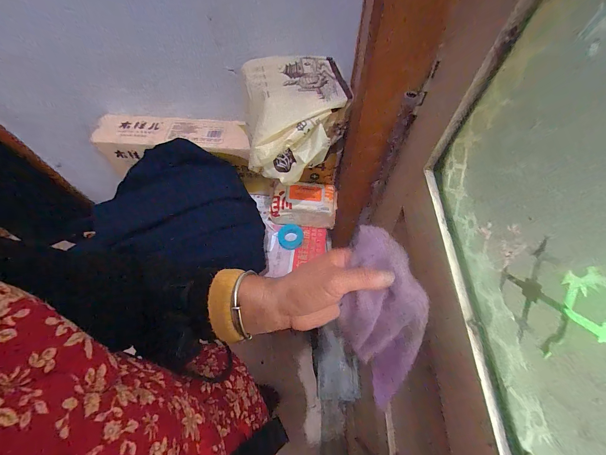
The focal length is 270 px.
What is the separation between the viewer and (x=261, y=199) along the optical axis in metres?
0.747

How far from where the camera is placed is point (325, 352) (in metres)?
0.915

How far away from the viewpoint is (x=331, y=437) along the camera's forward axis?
3.296 ft

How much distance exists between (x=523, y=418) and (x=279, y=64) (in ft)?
1.942

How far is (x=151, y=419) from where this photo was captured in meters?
0.168

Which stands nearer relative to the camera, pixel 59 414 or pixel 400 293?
pixel 59 414

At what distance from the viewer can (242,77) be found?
506 mm

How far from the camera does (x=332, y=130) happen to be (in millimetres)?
515

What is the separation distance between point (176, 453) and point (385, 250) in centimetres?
22.6

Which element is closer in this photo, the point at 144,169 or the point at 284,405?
the point at 144,169

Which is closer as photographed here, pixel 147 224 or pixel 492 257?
pixel 492 257

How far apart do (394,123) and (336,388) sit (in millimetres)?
798

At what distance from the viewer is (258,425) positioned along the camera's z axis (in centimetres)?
33.9

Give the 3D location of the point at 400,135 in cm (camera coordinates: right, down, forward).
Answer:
(20.5, -19.3, 55.9)

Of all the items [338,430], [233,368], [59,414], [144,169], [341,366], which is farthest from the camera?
[338,430]

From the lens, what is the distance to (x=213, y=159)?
2.014 ft

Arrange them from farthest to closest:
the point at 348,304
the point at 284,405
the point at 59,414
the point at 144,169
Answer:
1. the point at 284,405
2. the point at 144,169
3. the point at 348,304
4. the point at 59,414

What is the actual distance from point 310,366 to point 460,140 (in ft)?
3.702

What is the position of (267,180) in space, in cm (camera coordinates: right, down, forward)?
(-9.1, -12.0, 68.0)

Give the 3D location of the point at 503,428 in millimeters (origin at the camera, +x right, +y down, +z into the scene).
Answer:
(180, 181, 241)

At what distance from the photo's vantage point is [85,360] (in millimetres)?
159

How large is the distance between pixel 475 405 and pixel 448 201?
0.341m

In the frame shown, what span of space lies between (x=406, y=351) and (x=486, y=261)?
14.0 centimetres
